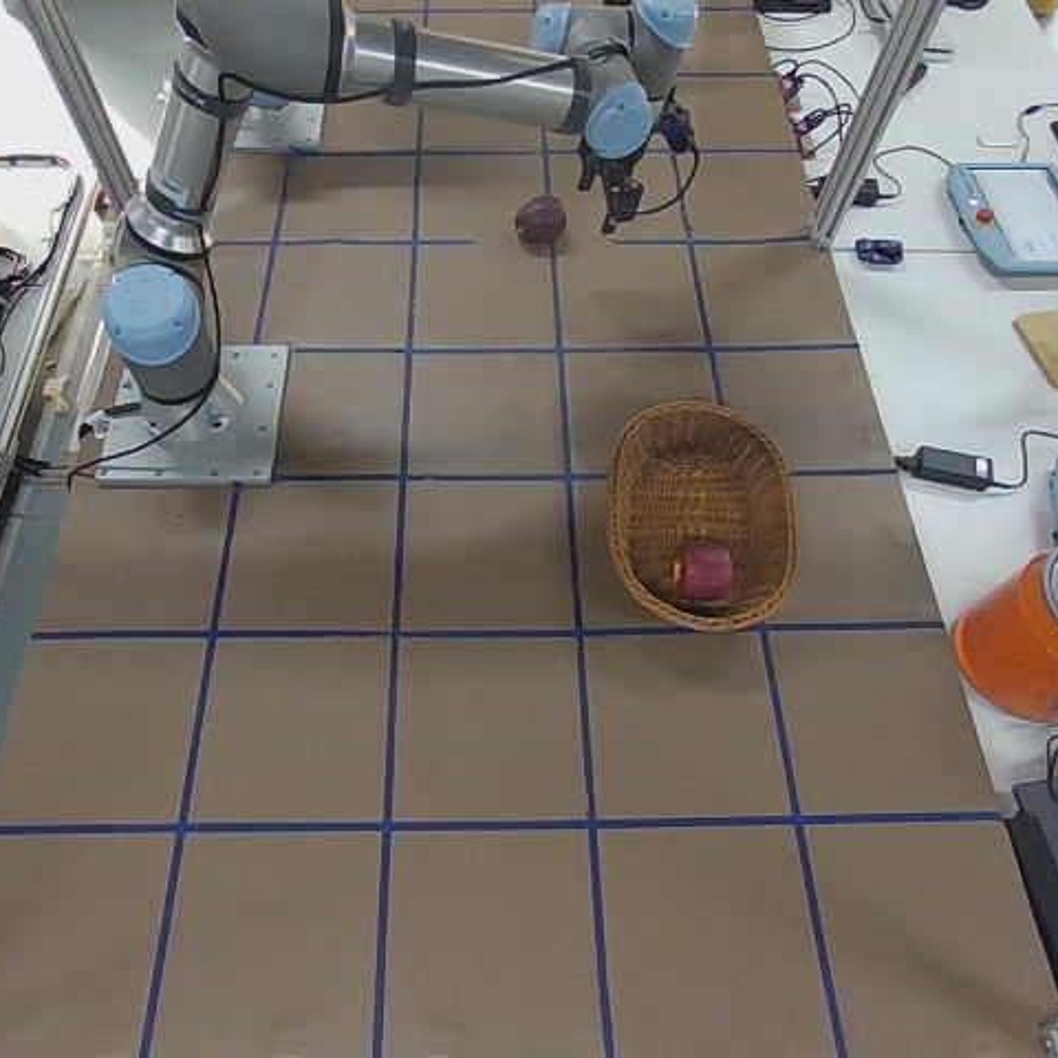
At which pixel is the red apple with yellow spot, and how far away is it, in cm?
(702, 574), 100.8 cm
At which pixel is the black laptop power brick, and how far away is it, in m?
(964, 470), 1.249 m
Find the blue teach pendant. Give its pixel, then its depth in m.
(1023, 219), 1.516 m
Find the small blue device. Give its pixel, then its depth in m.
(867, 250), 1.487 m
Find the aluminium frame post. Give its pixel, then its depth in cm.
(909, 42), 110.0 cm
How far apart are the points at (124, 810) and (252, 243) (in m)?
0.941
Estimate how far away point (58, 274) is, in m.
2.297
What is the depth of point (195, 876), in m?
0.921
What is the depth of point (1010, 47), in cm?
183.6
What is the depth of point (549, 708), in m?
1.011
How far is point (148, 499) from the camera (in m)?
1.158
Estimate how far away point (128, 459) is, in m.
1.179
